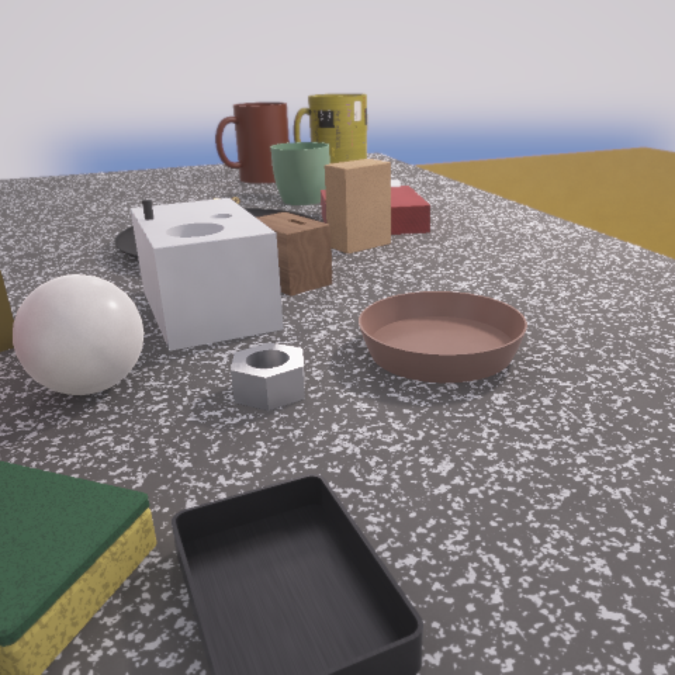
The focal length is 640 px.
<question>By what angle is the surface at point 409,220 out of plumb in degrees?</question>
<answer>0°</answer>
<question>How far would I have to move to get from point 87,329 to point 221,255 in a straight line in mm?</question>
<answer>105 millimeters</answer>
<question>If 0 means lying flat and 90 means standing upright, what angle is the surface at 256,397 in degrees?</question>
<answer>90°</answer>
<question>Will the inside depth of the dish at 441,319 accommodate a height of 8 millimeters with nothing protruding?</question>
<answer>yes</answer>
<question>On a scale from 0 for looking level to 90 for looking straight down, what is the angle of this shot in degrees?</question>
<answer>24°</answer>
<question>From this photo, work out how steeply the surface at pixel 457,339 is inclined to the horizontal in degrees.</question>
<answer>0°</answer>
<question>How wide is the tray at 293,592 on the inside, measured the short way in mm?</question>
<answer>58 millimeters</answer>
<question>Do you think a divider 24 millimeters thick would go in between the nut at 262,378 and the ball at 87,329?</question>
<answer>yes</answer>
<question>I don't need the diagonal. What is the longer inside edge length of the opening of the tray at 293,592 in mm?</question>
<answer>87 millimeters</answer>
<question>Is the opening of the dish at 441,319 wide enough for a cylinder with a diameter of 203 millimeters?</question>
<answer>no</answer>
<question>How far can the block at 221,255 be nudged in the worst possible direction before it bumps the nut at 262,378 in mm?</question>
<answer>61 millimeters</answer>
